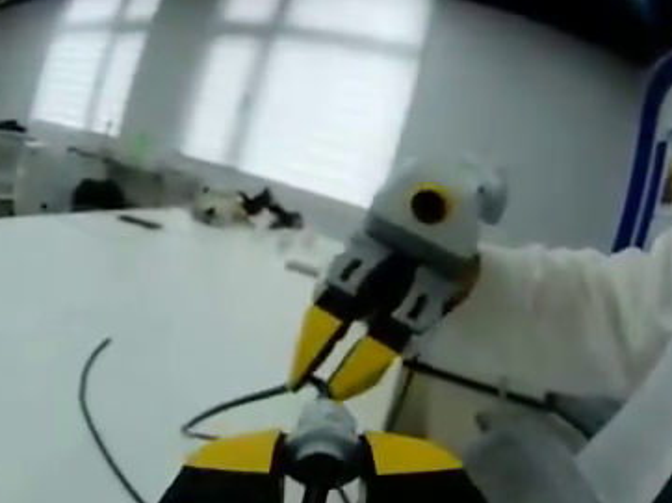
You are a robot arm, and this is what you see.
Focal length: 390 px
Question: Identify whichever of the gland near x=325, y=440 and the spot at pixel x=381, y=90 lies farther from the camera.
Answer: The spot at pixel x=381, y=90, by depth.

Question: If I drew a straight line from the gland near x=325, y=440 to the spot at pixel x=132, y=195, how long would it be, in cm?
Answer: My estimate is 270.2 centimeters.

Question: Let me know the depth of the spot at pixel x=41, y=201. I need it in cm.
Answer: It's about 225.5 centimeters away.

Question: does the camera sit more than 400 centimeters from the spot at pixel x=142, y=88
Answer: No.

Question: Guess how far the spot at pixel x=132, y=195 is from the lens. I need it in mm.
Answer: About 2391 millimeters.

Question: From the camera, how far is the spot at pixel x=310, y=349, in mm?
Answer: The spot at pixel x=310, y=349 sits about 204 millimeters away.

